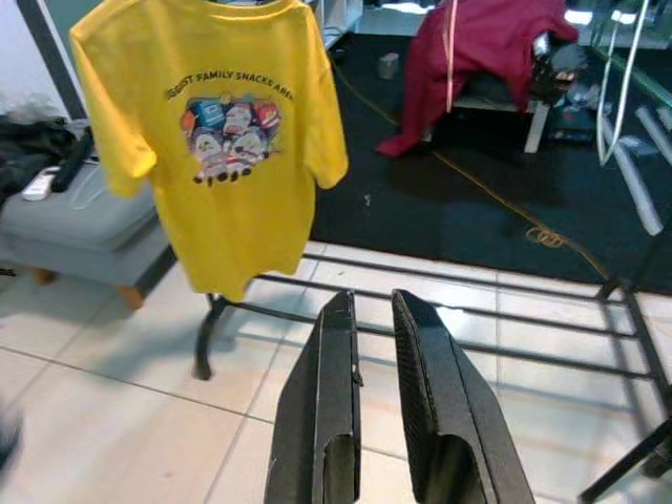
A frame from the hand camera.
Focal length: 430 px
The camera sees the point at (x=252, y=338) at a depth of 112.3 cm.
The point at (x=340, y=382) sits 7.8 cm from the camera.
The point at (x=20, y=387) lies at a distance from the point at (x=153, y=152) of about 74.1 cm.
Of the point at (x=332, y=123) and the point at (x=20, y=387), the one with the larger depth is the point at (x=20, y=387).
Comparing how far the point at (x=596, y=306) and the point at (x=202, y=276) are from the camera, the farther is the point at (x=596, y=306).
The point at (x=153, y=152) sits 70.7 cm from the camera.
